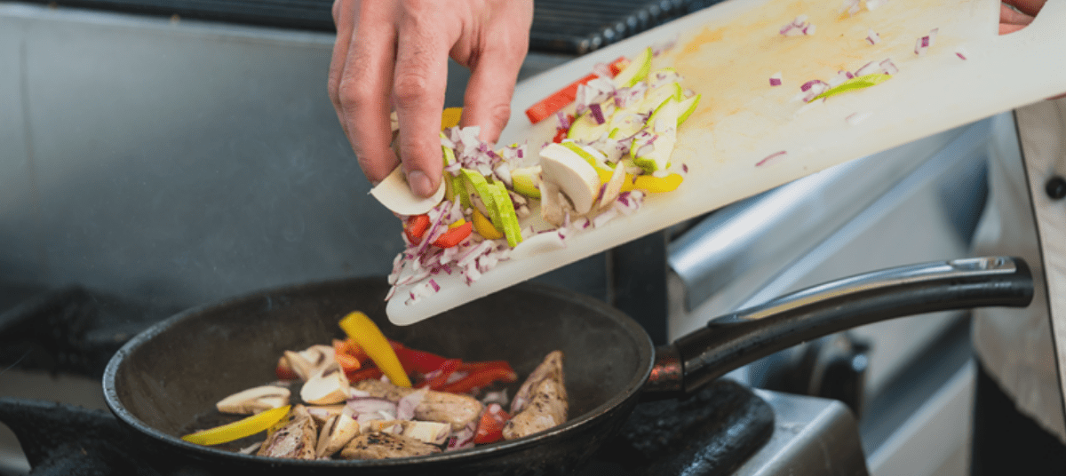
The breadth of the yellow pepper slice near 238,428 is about 9 mm.
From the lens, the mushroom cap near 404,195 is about 588 mm away.
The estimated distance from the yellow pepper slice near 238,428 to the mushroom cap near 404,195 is 145 mm.
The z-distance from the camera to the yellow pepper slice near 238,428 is 568 mm.
